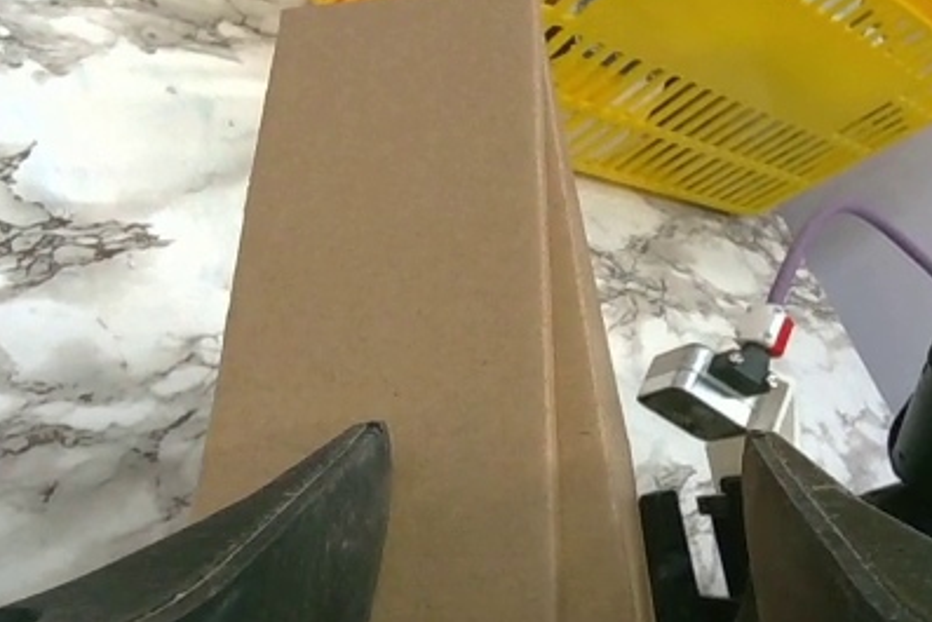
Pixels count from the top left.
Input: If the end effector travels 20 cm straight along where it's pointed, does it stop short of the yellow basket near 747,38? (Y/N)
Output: Y
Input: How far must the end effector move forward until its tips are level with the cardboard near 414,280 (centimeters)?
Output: about 3.9 cm
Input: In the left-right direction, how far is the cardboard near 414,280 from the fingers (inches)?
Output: left 1.2 in
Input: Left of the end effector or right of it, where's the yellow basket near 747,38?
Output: right
